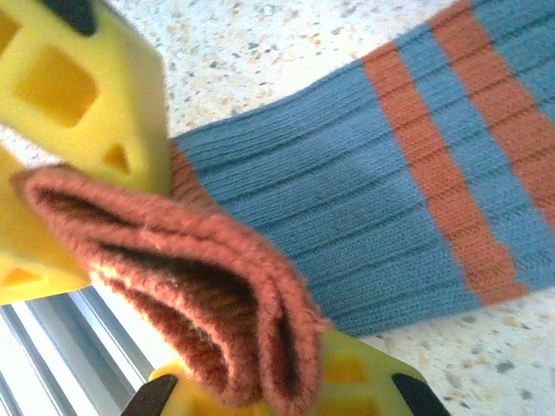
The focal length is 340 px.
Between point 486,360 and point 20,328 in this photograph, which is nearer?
point 486,360

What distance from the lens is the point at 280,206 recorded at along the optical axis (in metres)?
0.104

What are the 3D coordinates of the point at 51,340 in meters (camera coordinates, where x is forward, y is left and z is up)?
(0.162, 0.110, -0.062)

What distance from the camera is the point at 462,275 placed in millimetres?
87

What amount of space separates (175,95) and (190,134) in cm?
2.6

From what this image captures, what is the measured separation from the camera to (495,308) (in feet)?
0.288

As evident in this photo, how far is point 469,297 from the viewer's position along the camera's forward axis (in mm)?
87

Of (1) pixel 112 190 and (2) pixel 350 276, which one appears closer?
(1) pixel 112 190

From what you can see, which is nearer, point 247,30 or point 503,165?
point 503,165

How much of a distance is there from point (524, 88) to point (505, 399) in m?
0.079

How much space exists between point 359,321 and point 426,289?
2.0 centimetres

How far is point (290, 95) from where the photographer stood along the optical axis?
11.2 cm

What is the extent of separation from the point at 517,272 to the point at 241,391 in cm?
7.2

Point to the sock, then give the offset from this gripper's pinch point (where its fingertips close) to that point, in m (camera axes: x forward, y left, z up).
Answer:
(347, 200), offset (0.004, -0.018, 0.038)

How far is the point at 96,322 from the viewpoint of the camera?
16.7cm

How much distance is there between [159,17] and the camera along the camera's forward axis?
147 millimetres

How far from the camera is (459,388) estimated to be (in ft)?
0.294

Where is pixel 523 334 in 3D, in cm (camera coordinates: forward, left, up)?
(8.5, -6.2, -3.1)
